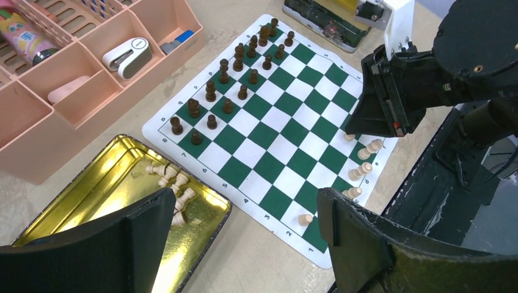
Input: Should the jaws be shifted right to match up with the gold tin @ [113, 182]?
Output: nope
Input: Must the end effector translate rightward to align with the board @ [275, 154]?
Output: yep
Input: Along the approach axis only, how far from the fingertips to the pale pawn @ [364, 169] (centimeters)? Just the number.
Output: 14.4
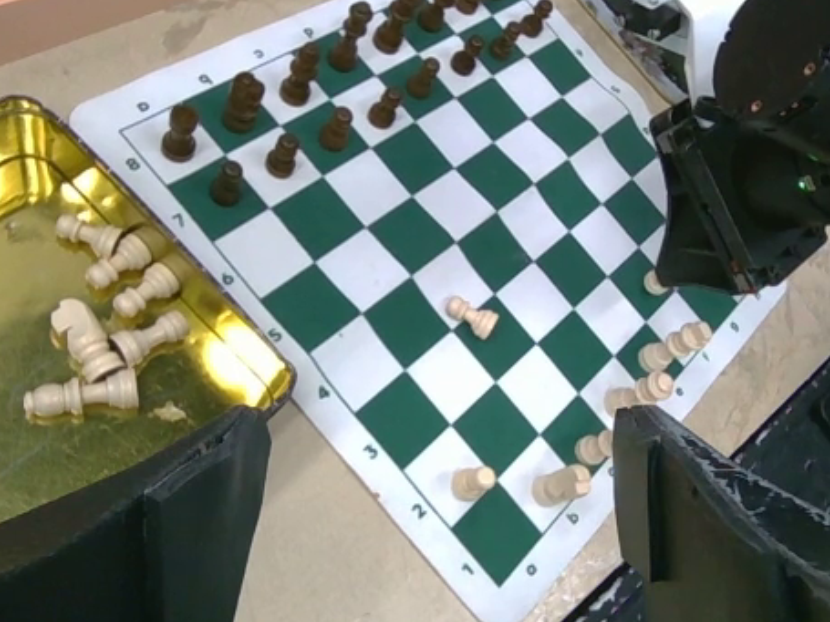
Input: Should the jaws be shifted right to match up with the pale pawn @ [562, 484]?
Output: yep
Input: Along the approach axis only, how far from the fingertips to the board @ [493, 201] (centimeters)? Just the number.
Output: 27.7
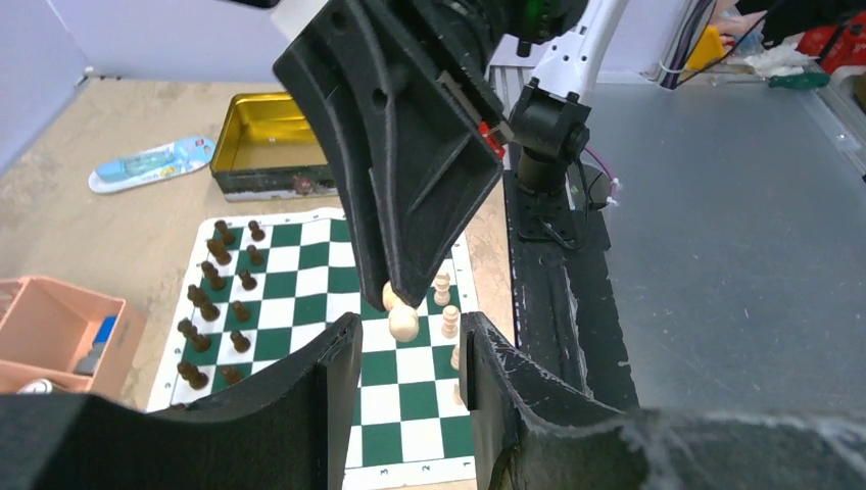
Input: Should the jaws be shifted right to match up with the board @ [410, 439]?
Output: nope
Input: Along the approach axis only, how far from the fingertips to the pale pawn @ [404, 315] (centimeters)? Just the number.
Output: 1.1
